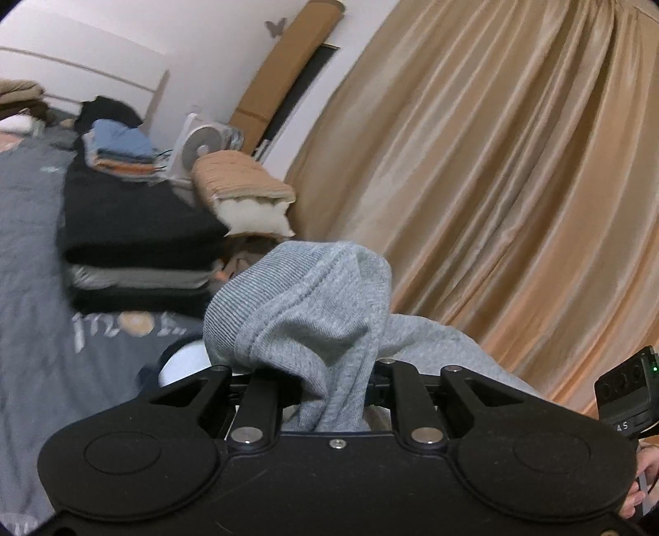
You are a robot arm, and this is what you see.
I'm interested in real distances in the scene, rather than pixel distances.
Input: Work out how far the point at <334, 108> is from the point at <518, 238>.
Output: 0.99 m
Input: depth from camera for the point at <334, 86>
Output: 1.33 m
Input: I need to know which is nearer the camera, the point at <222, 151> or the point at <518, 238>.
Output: the point at <518, 238>
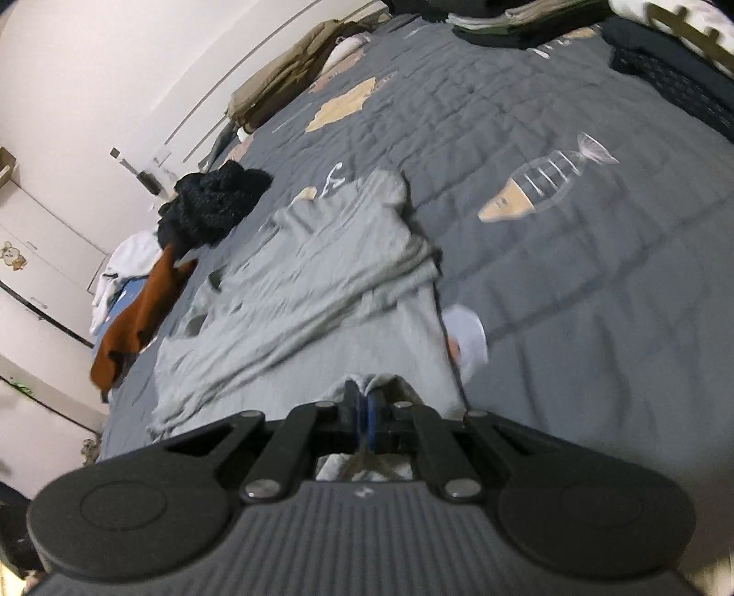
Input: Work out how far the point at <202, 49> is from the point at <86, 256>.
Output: 1.70 m
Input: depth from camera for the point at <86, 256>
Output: 1.90 m
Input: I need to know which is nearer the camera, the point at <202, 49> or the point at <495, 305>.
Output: the point at <495, 305>
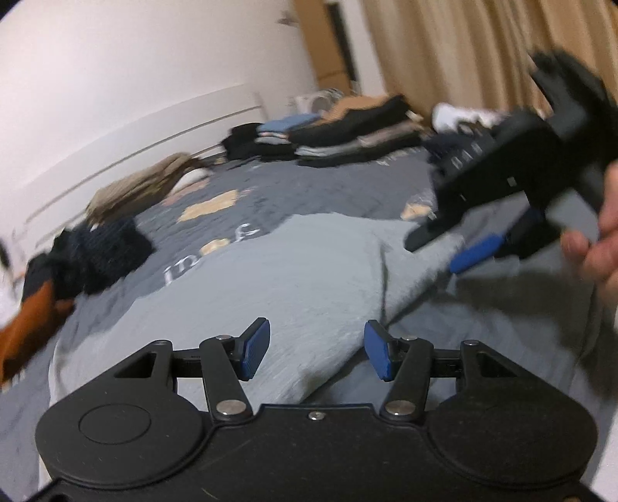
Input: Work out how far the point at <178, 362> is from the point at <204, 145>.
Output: 1.79 m
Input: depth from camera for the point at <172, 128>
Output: 1.46 m
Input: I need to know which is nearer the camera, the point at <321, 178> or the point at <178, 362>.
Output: the point at <178, 362>
